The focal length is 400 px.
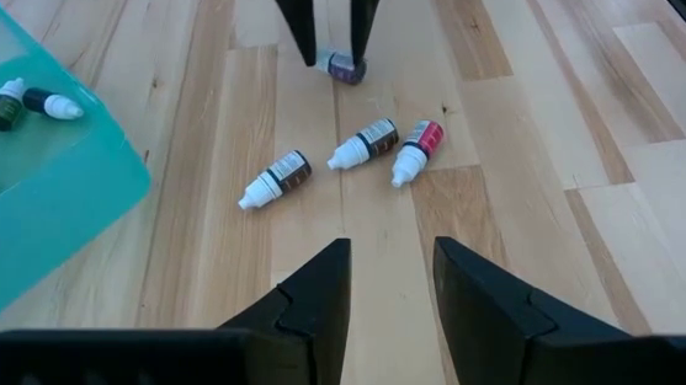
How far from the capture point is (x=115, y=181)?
0.244m

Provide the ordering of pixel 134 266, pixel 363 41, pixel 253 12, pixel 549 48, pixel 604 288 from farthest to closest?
1. pixel 253 12
2. pixel 549 48
3. pixel 363 41
4. pixel 134 266
5. pixel 604 288

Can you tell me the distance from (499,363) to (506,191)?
0.617 feet

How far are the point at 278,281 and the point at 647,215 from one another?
213mm

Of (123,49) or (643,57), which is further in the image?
(123,49)

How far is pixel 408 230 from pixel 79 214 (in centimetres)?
19.3

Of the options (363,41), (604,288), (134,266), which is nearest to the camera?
(604,288)

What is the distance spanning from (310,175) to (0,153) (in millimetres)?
241

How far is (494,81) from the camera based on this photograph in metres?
0.284

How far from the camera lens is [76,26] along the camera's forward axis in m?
0.387

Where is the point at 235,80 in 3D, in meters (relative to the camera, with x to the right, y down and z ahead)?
(-0.085, -0.089, 0.319)

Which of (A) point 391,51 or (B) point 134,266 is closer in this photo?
(B) point 134,266

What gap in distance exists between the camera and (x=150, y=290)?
0.235m

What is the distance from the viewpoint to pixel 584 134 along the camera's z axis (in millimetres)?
251

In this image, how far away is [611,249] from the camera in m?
0.212

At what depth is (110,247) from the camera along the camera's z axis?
9.96 inches

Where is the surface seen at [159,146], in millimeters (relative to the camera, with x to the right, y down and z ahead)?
(-132, -33, 292)

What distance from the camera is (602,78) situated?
10.77 inches

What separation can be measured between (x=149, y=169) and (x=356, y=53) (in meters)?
0.165

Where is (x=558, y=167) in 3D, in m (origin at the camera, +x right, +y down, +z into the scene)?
(0.134, -0.015, 0.242)

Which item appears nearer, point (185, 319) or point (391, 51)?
point (185, 319)

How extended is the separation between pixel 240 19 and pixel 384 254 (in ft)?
0.854

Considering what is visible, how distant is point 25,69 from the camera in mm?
356
